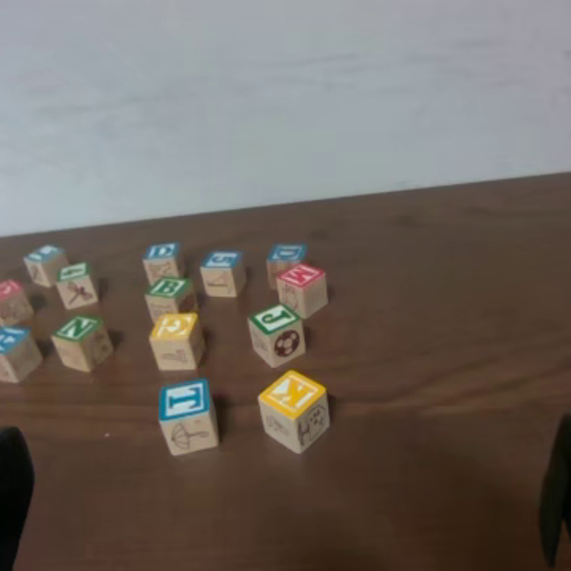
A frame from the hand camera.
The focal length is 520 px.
[request] How far away does the yellow block at pixel [294, 390] sit from the point where this was shot? In cm, please. Tell me briefly.
[reply] Maybe 30.4 centimetres.
[request] In a straight line, how far is the green block at pixel [276, 318] from the fingertips? In cm, please. Tell me briefly.
[reply] Roughly 27.4 centimetres.
[request] How far should the hand move laterally to line up with the yellow block at pixel [294, 390]? In cm, please. Tell me briefly.
[reply] 0.7 centimetres right, roughly.
